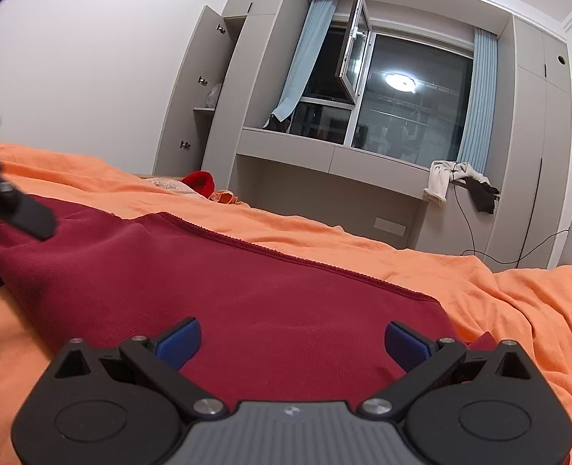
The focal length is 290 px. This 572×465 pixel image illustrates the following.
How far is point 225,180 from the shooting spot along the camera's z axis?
2.082 meters

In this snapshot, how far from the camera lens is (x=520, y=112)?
1.359 m

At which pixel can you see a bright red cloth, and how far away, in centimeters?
[201,182], 141.4 centimeters

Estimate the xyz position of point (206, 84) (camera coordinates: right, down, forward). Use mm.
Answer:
(-679, -1272, 2182)

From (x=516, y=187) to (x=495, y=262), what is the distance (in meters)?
0.518

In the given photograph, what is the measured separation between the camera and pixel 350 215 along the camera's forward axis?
2.343 metres

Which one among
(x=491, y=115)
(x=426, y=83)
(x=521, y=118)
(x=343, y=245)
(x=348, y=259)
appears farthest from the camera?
(x=426, y=83)

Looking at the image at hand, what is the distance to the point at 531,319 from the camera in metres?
0.286

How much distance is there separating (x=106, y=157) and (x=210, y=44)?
4.241 ft

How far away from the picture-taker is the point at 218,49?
2.132 metres

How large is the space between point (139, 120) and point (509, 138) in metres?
2.530

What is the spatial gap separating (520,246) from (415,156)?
129.4 cm

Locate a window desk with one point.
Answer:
(329, 158)

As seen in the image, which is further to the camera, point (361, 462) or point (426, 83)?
point (426, 83)

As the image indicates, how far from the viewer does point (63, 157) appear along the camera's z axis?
0.571 meters

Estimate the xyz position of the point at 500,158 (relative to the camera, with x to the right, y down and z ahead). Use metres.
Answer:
(1.484, -0.554, 1.568)

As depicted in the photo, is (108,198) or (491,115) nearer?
(108,198)

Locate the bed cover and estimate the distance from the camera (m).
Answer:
(522,294), 0.390 m

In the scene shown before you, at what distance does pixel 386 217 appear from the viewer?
2.241m

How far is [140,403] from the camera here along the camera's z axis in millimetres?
53
